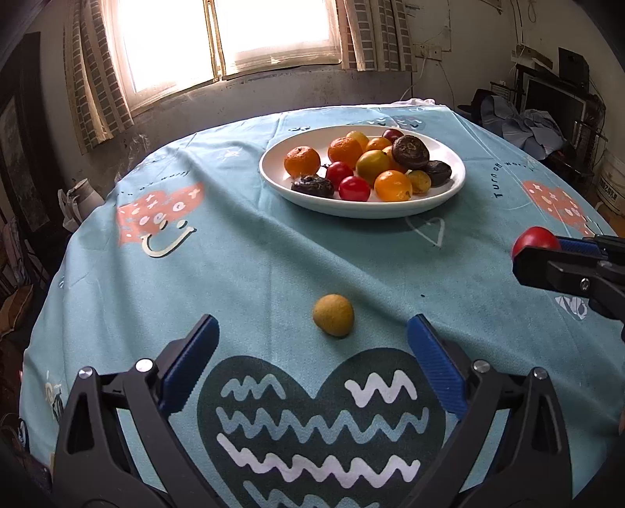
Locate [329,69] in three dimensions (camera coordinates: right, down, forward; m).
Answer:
(0.076, -0.813, 0.872)

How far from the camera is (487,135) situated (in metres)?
0.38

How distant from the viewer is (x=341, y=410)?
0.11m

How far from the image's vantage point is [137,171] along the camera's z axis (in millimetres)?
441

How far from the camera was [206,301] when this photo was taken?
17.5 cm

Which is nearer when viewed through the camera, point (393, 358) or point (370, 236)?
point (393, 358)

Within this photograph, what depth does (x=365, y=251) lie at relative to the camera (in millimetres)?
198

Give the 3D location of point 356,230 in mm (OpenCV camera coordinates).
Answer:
(40, -16, 218)

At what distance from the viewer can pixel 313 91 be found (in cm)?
94.0

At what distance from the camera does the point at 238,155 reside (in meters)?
0.37

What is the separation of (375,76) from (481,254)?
1.11m

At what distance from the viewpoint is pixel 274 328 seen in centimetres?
15.6

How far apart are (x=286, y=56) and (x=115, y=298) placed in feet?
3.60

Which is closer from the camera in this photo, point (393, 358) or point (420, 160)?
point (393, 358)

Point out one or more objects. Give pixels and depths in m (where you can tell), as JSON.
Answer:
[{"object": "white jug", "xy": [80, 195]}, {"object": "white oval plate", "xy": [449, 192], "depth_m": 0.192}, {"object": "light blue printed cloth", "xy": [242, 258], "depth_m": 0.205}, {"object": "small yellow-brown fruit", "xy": [333, 315], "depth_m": 0.143}]

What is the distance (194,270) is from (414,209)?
0.664 ft

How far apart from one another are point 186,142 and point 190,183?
1.106ft

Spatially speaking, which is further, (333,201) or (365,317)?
(333,201)
